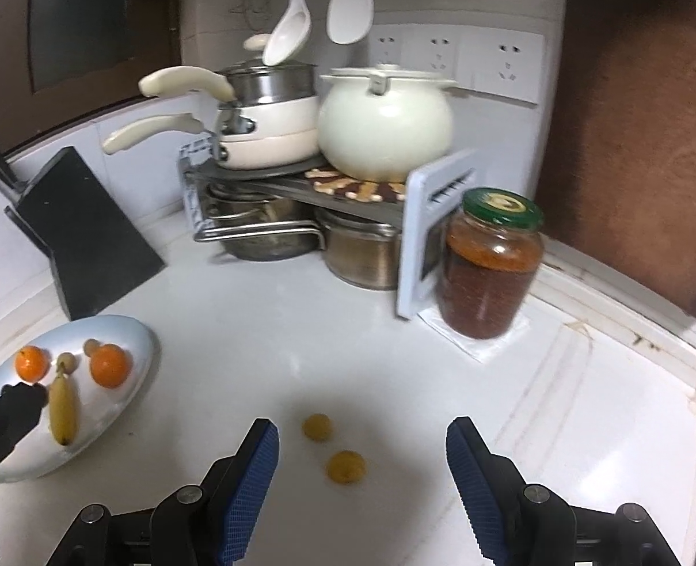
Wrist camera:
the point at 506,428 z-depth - 272 millimetres
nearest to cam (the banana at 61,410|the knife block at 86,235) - The banana
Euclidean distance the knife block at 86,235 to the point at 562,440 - 584 millimetres
